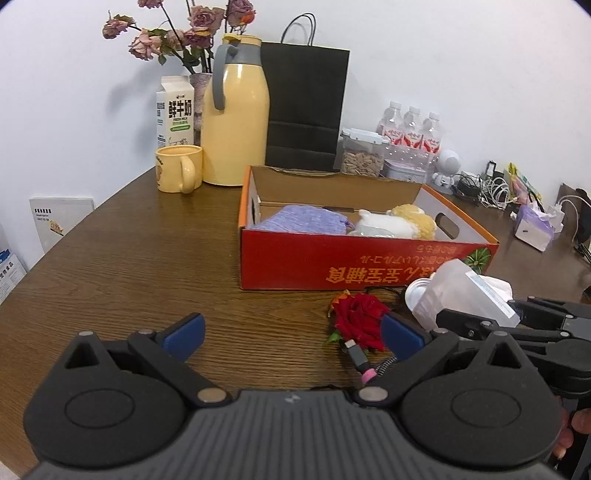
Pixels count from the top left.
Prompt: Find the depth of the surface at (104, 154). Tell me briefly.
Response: Maybe 28.5 inches.

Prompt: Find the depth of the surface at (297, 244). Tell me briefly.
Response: Maybe 9.9 inches.

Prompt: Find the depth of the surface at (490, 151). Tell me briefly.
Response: Maybe 28.4 inches.

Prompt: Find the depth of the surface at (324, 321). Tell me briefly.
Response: Maybe 10.0 inches.

